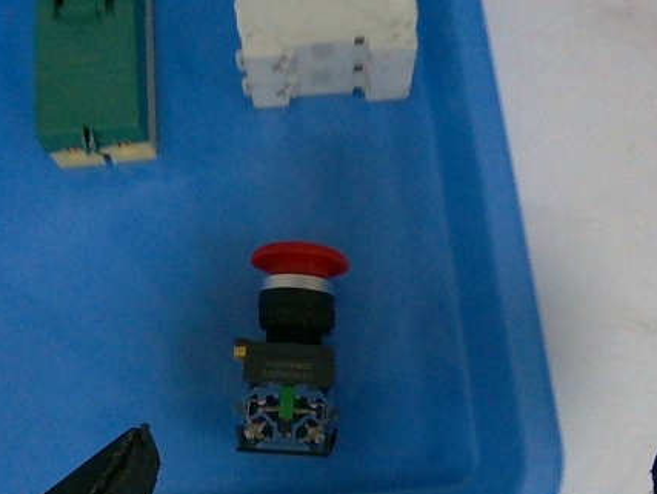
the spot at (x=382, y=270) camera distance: 26 centimetres.
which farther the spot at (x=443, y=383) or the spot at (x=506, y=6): The spot at (x=506, y=6).
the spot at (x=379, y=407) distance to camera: 24 centimetres.
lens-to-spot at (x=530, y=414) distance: 21 centimetres.
